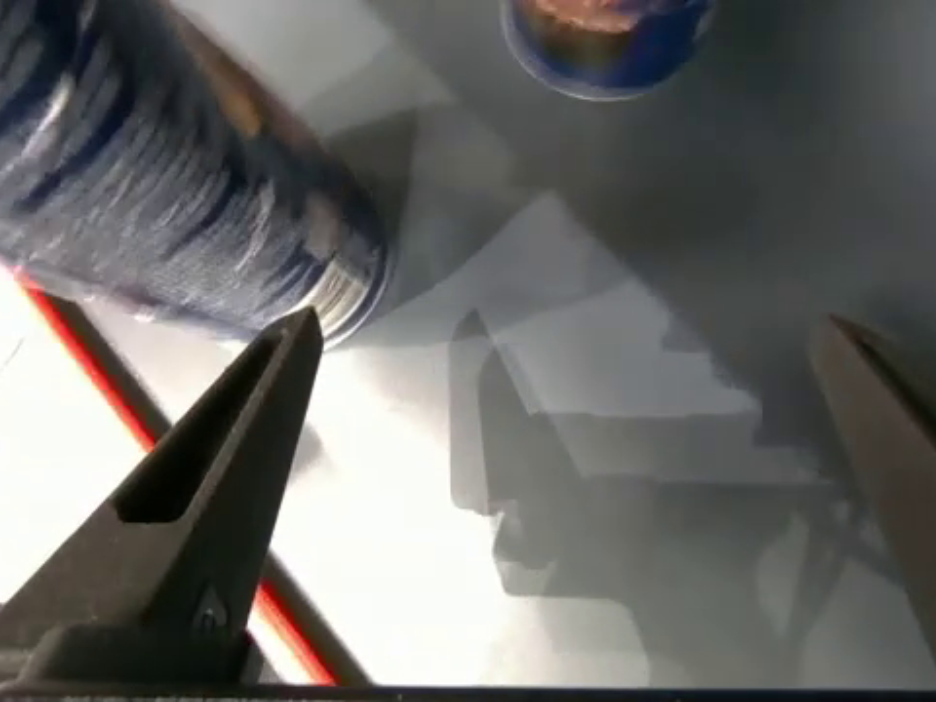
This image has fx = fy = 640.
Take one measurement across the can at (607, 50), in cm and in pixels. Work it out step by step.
Real size ≈ 6.0 cm
Opposite edges: (511, 50), (693, 50)
Size in the image = 693 - 511 = 182 px
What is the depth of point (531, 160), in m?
0.213
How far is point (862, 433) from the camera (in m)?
0.103
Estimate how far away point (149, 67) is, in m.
0.086
